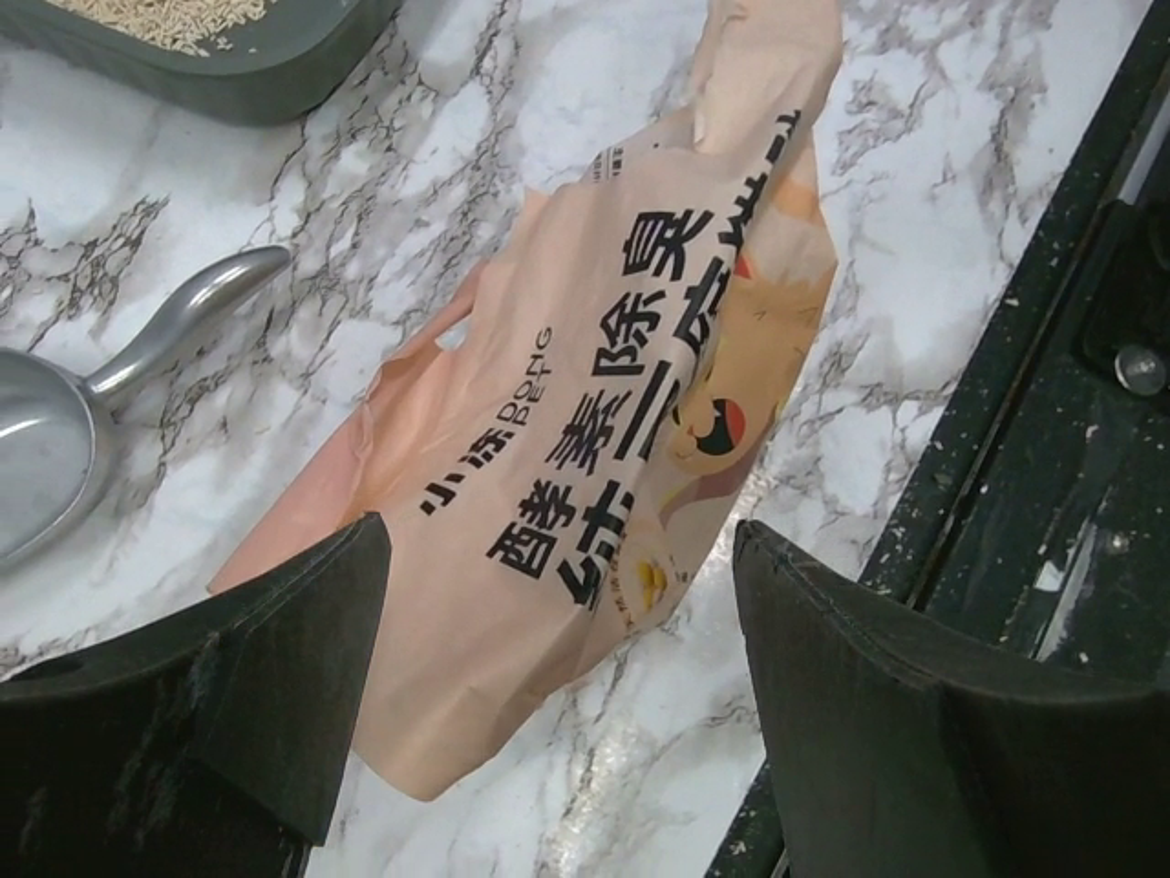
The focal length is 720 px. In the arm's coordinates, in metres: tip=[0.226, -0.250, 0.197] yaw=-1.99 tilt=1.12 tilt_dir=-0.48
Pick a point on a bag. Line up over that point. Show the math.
Bag: at (554, 465)
Where the gripper would land: (555, 543)
Offset right in the picture ≈ 0.002 m
Offset up in the picture ≈ 0.021 m
Picture right, in the arm's axes = (cos(yaw), sin(yaw)) = (cos(-1.99), sin(-1.99)) = (-0.407, -0.913)
Picture up, in the arm's axes = (-sin(yaw), cos(yaw)) = (0.913, -0.407)
Move = offset right * picture right + offset up * picture up = 0.002 * (-0.407, -0.913) + 0.021 * (0.913, -0.407) = (0.018, -0.010) m
New position = tip + move = (0.226, -0.250) + (0.018, -0.010) = (0.244, -0.260) m
Distance to move = sqrt(0.018^2 + (-0.010)^2) = 0.021 m
Lined up to begin with (within 0.02 m)? 0.021 >= 0.02, so no
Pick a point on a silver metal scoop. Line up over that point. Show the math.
Silver metal scoop: at (59, 439)
Where the gripper would land: (555, 543)
Offset right in the picture ≈ -0.201 m
Offset up in the picture ≈ 0.060 m
Picture right, in the arm's axes = (cos(yaw), sin(yaw)) = (cos(-1.99), sin(-1.99)) = (-0.407, -0.913)
Picture up, in the arm's axes = (-sin(yaw), cos(yaw)) = (0.913, -0.407)
Move = offset right * picture right + offset up * picture up = -0.201 * (-0.407, -0.913) + 0.060 * (0.913, -0.407) = (0.137, 0.159) m
New position = tip + move = (0.226, -0.250) + (0.137, 0.159) = (0.363, -0.091) m
Distance to move = sqrt(0.137^2 + 0.159^2) = 0.210 m
Lined up to begin with (within 0.02 m)? 0.210 >= 0.02, so no
